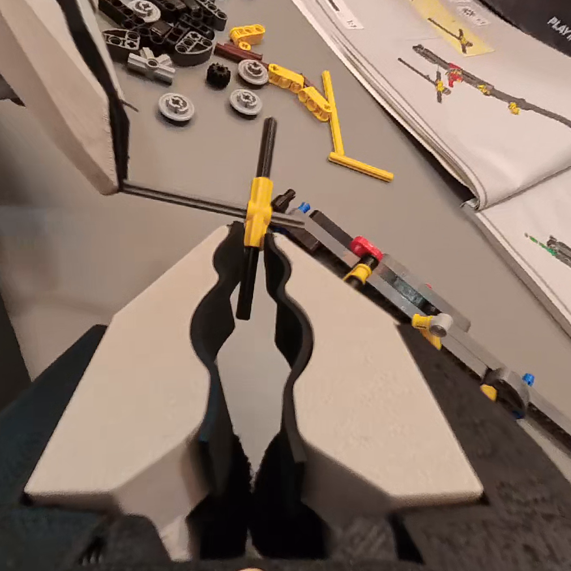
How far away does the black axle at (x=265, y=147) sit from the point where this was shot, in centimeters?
15.6

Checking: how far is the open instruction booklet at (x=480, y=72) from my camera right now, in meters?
0.354

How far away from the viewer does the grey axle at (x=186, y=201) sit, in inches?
5.9

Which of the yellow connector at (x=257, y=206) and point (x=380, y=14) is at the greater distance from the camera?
point (x=380, y=14)

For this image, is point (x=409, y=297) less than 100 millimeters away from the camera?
No

